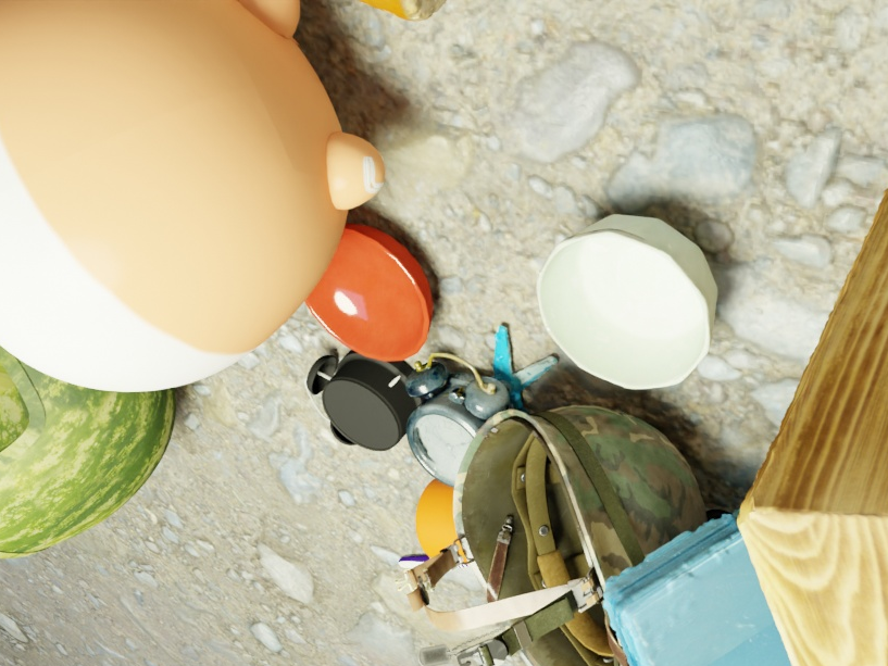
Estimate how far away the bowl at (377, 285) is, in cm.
77.3
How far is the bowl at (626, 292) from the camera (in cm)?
63.9
